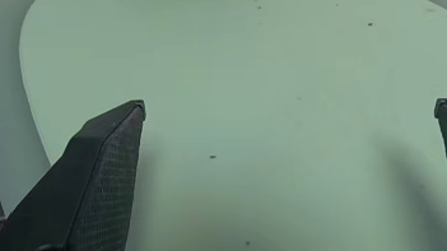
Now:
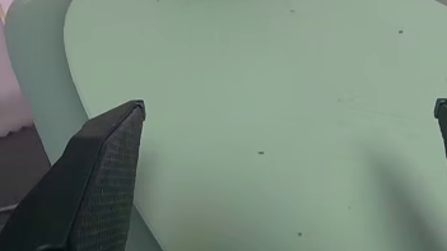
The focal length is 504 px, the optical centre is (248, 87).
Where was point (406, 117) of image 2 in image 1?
[372, 115]
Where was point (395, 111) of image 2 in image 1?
[360, 108]
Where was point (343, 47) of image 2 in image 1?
[310, 43]
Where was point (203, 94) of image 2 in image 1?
[159, 98]
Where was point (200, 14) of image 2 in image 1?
[164, 14]
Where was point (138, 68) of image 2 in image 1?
[94, 72]
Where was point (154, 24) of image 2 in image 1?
[115, 27]
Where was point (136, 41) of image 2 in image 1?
[95, 44]
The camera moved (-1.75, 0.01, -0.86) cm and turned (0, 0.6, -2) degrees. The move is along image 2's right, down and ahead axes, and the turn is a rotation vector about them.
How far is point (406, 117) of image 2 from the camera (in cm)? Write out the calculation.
Same point in image 1: (372, 115)
Lens distortion: small
With the camera's turn undone = (372, 115) rotated by (0, -0.6, 2) degrees = (365, 119)
Shift in x = 365 - 406 = -41 px
Pixels from centre = 365 - 248 = 117 px
Depth = (focal length × move right - pixels from centre × move ahead) / shift = (504 × (-1.75) - 117 × (-0.86)) / (-41) = (-882 - (-100.62)) / (-41) = -781.38 / (-41) = 19.1 cm
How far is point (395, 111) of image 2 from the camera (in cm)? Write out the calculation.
Same point in image 1: (360, 108)
Lens distortion: small
With the camera's turn undone = (360, 108) rotated by (0, -0.6, 2) degrees = (354, 112)
Shift in x = 354 - 395 = -41 px
Pixels from centre = 354 - 248 = 106 px
Depth = (focal length × move right - pixels from centre × move ahead) / shift = (504 × (-1.75) - 106 × (-0.86)) / (-41) = (-882 - (-91.16)) / (-41) = -790.84 / (-41) = 19.3 cm
